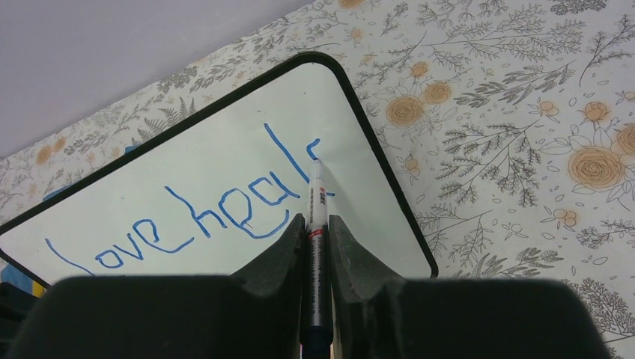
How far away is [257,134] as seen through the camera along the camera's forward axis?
19.7cm

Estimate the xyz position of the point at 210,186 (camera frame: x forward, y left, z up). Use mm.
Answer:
(216, 74, -2)

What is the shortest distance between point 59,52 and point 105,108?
118mm

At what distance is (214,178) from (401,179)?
0.202m

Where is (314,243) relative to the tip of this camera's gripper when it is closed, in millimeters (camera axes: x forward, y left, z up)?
(-25, 1, -5)

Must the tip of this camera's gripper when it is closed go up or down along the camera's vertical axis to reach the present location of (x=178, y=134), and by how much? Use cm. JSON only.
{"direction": "up", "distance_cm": 4.8}

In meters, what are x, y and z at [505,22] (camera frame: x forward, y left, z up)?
(0.358, -0.207, 0.180)

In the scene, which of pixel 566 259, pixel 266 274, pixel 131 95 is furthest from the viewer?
pixel 131 95

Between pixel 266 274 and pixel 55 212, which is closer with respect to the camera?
pixel 266 274

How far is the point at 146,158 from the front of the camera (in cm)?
20.6

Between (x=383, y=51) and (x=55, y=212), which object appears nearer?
(x=55, y=212)

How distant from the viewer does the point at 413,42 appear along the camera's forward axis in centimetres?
39.3

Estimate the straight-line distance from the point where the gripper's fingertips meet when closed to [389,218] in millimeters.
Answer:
94

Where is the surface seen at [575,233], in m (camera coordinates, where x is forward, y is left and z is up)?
(0.272, -0.217, -0.043)

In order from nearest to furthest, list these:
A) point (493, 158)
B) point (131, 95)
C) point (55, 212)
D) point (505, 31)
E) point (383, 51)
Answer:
point (55, 212), point (493, 158), point (505, 31), point (383, 51), point (131, 95)

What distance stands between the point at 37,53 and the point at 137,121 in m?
0.153

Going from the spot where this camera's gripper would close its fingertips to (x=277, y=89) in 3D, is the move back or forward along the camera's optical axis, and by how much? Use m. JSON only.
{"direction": "forward", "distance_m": 0.034}

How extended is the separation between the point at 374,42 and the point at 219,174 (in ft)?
0.981

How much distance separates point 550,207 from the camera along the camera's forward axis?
11.22 inches

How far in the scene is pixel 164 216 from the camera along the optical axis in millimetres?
230

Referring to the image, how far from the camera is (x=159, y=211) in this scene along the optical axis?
228 mm

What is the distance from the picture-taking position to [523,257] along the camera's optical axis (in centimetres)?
28.0

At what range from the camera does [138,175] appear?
0.699 feet

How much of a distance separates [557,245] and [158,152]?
1.056 feet

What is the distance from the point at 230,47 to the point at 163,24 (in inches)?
3.82

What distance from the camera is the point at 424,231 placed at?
1.038ft

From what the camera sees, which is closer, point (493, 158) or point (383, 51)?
point (493, 158)
